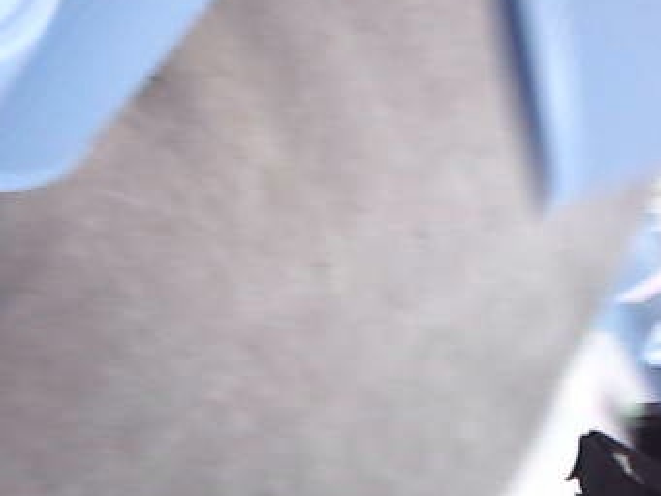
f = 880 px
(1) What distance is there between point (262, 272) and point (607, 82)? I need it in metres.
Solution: around 0.208 metres
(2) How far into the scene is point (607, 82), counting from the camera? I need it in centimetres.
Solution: around 16.3 centimetres
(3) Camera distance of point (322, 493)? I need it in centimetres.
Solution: around 34.0 centimetres
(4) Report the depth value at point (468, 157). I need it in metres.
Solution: around 0.508 metres
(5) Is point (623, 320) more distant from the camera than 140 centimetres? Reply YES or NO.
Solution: NO
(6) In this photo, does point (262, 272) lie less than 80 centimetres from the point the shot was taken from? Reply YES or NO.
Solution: YES
